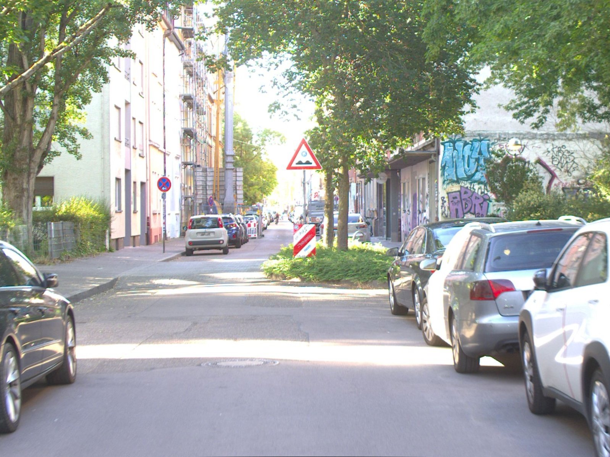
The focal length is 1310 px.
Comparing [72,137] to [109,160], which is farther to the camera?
[109,160]

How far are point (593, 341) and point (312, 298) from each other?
51.6 ft

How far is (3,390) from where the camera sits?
28.8 ft

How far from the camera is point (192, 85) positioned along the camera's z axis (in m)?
78.0

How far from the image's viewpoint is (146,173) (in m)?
56.3

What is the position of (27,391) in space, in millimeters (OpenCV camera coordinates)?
(-2007, 1173, 9436)

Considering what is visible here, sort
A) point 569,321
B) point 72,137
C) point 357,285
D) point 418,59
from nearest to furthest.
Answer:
point 569,321 → point 357,285 → point 418,59 → point 72,137

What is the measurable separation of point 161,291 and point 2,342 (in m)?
18.0

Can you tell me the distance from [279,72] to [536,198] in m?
7.42

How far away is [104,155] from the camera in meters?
48.5

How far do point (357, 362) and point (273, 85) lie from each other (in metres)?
20.0

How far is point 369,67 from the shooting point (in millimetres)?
31577

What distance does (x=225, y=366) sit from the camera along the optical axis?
1288 centimetres

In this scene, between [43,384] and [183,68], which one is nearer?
[43,384]

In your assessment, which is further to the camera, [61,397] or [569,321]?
[61,397]

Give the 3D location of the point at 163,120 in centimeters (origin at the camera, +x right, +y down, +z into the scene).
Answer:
(-675, -514, 6226)

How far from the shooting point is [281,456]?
27.1 ft

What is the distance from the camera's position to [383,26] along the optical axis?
32424 mm

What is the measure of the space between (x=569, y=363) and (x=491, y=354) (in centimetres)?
319

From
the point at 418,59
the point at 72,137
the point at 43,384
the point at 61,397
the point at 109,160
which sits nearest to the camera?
the point at 43,384

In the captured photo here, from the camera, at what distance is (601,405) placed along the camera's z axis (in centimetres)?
806

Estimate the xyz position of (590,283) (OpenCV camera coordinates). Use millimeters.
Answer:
(1836, 353, 8395)

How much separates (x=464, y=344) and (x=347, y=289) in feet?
45.3
